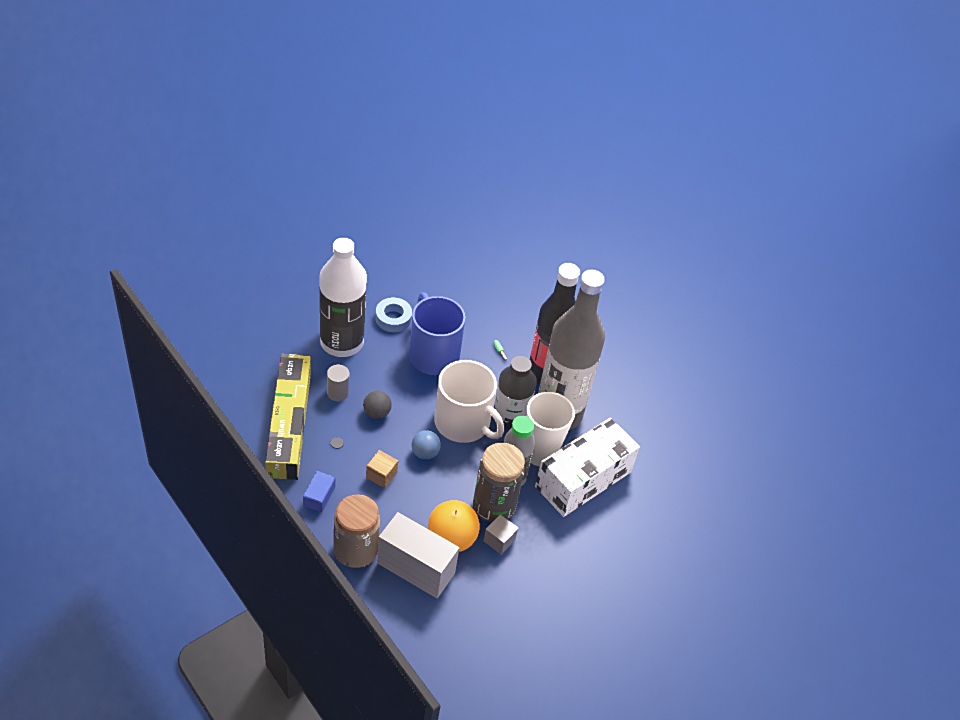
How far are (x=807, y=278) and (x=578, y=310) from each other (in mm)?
623

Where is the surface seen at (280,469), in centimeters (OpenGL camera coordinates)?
(-28.4, -15.6, -168.5)

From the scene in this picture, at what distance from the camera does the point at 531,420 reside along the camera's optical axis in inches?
65.16

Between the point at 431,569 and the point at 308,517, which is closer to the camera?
the point at 431,569

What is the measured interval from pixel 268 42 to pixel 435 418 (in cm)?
97.4

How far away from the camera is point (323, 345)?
1857 mm

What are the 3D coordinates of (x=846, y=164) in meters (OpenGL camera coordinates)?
(0.707, 0.377, -2.284)

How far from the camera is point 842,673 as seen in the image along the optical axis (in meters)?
1.599

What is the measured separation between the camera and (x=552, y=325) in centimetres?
175.7

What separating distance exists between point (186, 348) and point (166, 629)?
1.559 ft

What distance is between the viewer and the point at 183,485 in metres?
1.404

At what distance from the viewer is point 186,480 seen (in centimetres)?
137.8

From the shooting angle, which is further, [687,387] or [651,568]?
[687,387]

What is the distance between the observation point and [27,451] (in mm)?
1691

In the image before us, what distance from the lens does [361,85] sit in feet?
7.505

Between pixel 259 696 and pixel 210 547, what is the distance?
210 mm

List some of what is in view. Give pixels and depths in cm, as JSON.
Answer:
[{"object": "jar", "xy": [498, 482], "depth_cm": 161.3}, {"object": "ball", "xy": [426, 445], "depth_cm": 172.0}]

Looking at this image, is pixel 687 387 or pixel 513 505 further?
pixel 687 387
